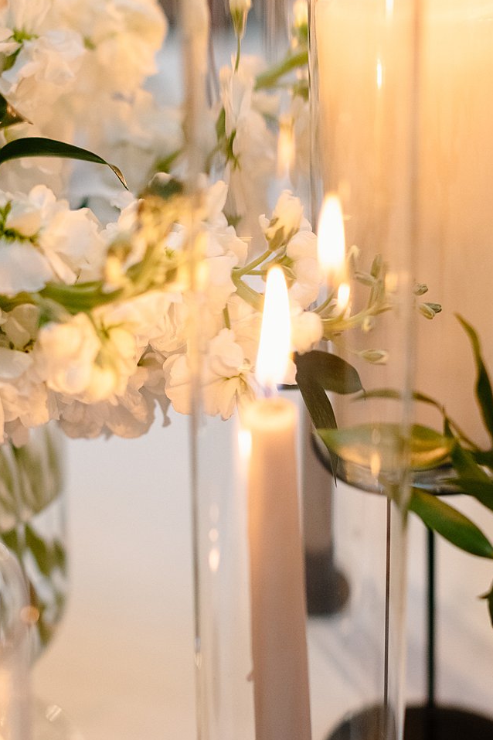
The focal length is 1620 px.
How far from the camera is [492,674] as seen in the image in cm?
86

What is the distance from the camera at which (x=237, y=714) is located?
1.83 ft

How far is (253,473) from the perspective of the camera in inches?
20.4

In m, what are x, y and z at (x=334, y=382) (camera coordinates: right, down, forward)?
(0.03, 0.00, 0.56)

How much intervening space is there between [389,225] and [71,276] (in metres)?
0.13

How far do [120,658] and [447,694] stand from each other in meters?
0.18

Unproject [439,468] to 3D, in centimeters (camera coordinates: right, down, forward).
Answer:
(8, 4, 68)

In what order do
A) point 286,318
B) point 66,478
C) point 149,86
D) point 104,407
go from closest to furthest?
point 286,318, point 104,407, point 66,478, point 149,86

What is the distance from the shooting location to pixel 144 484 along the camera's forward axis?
103cm

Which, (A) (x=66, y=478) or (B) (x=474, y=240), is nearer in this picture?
(B) (x=474, y=240)

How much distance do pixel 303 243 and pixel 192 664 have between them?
1.12 feet

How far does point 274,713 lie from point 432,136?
10.3 inches

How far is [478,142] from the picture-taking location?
2.26 feet

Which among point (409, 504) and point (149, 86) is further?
point (149, 86)

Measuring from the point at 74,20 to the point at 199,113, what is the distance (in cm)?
26

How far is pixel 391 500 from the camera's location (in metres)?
0.55

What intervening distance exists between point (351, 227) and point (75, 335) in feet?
0.35

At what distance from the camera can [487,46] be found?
2.22 ft

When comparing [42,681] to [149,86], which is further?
[149,86]

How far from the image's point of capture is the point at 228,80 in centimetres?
56

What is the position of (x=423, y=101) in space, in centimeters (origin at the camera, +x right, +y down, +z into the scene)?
(7, -11, 67)

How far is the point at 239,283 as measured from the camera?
59 cm

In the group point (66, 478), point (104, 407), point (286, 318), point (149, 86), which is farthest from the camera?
point (149, 86)
